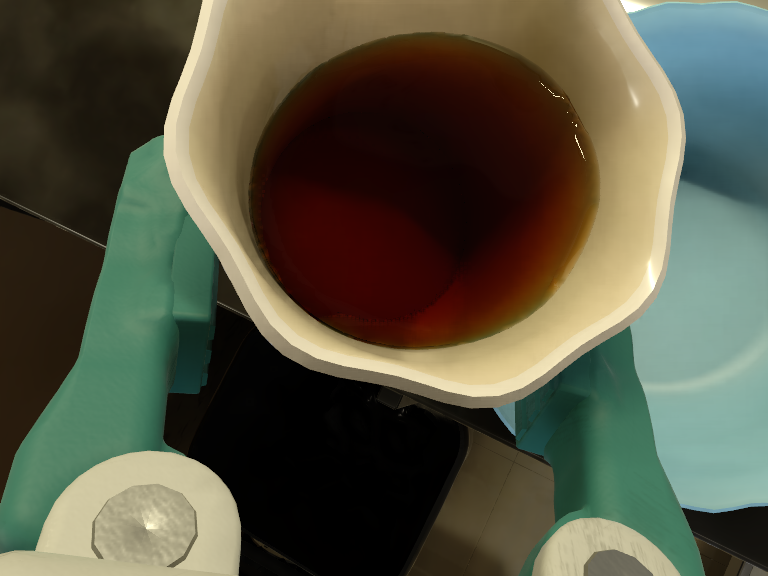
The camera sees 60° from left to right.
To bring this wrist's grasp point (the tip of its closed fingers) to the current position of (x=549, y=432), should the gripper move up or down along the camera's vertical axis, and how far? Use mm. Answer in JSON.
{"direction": "down", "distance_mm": 32}

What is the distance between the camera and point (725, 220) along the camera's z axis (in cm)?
19.8

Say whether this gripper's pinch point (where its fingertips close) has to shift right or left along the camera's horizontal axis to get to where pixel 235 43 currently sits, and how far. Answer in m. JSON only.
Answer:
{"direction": "left", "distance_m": 0.019}

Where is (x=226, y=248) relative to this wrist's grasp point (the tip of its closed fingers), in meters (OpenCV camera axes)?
(-0.017, 0.006, -0.047)

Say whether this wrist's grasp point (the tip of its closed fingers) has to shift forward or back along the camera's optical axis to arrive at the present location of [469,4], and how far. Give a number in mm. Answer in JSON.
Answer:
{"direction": "back", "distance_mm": 19}

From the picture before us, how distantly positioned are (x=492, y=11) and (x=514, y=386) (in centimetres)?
6.0

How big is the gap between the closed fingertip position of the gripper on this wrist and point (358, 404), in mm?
962

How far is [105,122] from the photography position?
0.247 m

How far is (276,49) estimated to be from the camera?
0.099 metres

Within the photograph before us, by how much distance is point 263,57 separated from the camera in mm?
97

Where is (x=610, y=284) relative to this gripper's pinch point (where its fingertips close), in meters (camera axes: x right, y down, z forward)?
(0.032, 0.010, -0.030)

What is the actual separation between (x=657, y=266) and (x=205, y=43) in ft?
0.210

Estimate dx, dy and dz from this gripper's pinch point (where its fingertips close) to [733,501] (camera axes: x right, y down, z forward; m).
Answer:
(0.080, 0.058, 0.027)

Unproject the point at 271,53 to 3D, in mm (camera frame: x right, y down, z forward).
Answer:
(-17, -35, 98)

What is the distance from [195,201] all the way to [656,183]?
62 millimetres

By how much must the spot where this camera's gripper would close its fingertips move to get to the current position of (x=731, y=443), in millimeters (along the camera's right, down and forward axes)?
(91, 50, 48)

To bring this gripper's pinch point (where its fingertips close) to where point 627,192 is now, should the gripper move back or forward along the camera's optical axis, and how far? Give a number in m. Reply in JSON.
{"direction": "back", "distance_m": 0.026}

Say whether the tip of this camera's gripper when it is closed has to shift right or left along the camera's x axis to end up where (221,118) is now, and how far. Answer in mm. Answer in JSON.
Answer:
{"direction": "left", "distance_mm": 21}

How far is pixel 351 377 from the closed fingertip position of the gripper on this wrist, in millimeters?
50

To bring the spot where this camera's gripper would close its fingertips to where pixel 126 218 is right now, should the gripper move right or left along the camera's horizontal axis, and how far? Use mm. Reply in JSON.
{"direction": "left", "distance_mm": 36}
